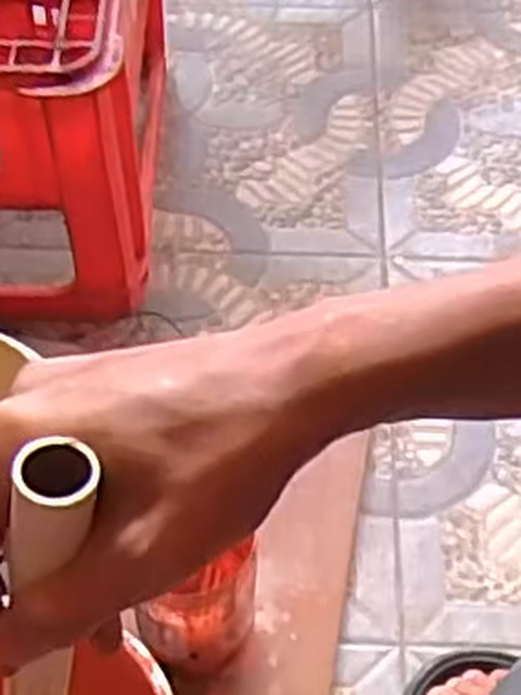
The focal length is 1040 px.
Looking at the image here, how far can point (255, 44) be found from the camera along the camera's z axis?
1.220 m

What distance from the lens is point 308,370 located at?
0.940 feet

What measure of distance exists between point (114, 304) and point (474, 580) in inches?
16.56

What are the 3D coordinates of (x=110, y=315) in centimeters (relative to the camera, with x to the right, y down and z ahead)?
(-14.1, -2.8, 98.7)

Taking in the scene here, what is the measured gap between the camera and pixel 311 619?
0.760 metres

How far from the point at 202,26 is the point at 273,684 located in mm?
783

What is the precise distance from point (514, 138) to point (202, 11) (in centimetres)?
39.2

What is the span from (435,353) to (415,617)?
529 mm

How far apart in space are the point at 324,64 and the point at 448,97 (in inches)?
5.53

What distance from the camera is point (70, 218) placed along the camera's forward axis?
2.878ft

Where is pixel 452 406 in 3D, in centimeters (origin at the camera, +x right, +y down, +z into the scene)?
(5.9, 1.9, 32.0)

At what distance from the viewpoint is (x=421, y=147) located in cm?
110.4

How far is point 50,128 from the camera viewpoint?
2.611 feet

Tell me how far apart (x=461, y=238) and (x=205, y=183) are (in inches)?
10.24

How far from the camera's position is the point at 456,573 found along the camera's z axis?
2.628ft

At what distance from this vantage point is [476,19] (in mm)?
1239

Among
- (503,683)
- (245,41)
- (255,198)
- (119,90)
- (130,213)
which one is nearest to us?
(503,683)

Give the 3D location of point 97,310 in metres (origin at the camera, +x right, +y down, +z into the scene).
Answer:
(-0.153, -0.033, 0.983)

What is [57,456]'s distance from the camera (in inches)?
10.72

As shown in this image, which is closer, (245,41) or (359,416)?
(359,416)

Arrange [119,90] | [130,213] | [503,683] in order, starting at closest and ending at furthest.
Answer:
[503,683], [119,90], [130,213]

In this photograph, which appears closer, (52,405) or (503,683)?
(52,405)
